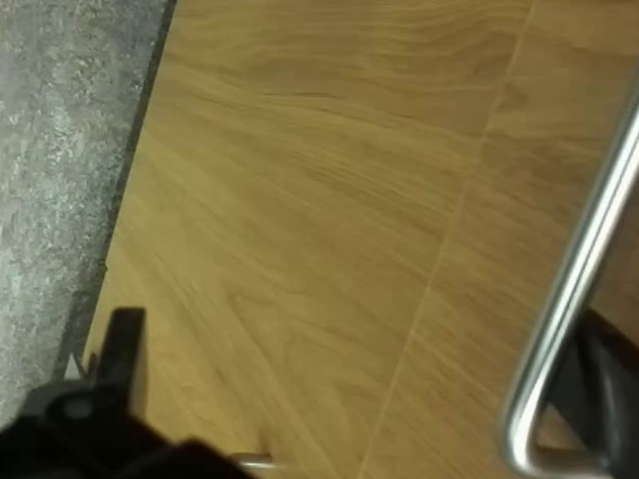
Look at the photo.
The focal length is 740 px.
Query: Which is nearer to us in this shot, the point at (x=401, y=118) or the point at (x=559, y=58)? Reply in plain English.
Result: Pretty sure it's the point at (x=559, y=58).
Query: Could you check if the point at (x=348, y=199) is closer to the camera than 20cm? Write 1 for yes and 0 for no.
Result: 0
Query: Along the viewing direction, how far away is the point at (x=253, y=64)? Reply in plain English.
Result: 56.8cm from the camera.
